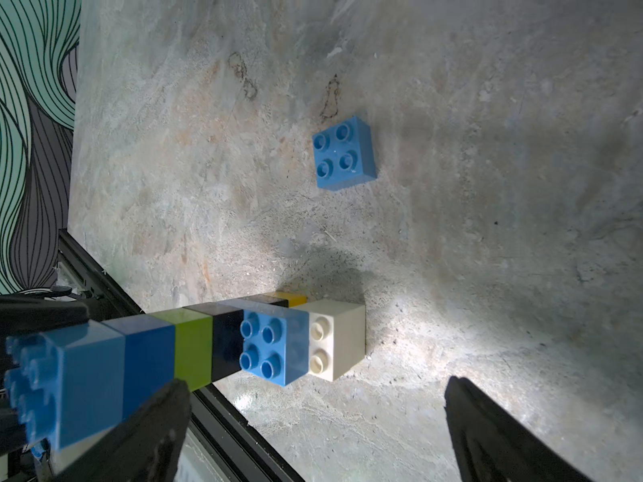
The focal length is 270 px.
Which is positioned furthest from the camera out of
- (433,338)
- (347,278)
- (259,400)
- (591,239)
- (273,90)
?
(259,400)

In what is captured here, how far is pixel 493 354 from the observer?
0.136 m

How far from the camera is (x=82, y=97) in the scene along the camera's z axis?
0.442 meters

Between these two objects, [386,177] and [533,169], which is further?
[386,177]

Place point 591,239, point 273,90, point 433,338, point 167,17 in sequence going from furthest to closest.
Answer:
1. point 167,17
2. point 273,90
3. point 433,338
4. point 591,239

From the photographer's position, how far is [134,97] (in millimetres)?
320

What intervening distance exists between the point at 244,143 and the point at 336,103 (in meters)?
0.087

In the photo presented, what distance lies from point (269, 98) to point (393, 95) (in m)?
0.098

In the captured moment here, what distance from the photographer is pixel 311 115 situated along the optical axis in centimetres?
18.5

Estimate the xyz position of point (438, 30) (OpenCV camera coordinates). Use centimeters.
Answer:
(6.0, -10.1, 14.1)

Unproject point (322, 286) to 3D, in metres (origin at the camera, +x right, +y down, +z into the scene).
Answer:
(0.000, 0.029, 0.186)

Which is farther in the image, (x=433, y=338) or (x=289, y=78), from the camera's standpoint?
(x=289, y=78)

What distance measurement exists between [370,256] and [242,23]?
0.204 m

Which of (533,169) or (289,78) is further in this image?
(289,78)

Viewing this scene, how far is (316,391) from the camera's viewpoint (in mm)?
194

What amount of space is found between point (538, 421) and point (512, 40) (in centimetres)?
16.3

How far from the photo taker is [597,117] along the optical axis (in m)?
0.113

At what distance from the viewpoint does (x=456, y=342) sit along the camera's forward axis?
144 mm

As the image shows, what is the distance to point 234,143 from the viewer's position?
22.8cm

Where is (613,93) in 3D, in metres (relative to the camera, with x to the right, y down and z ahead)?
(0.115, -0.054, 0.110)

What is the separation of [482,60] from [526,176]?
0.056 meters

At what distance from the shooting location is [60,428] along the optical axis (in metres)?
0.090

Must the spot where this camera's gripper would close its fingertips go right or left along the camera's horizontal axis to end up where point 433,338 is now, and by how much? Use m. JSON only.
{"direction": "right", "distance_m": 0.063}

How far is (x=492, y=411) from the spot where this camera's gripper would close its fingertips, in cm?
5.4

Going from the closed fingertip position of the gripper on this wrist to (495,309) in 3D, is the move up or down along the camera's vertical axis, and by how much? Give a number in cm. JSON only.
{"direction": "up", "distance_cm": 1.9}

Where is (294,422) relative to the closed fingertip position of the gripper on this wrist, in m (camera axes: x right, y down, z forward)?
(-0.018, 0.079, 0.112)

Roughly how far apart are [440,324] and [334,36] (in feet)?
0.572
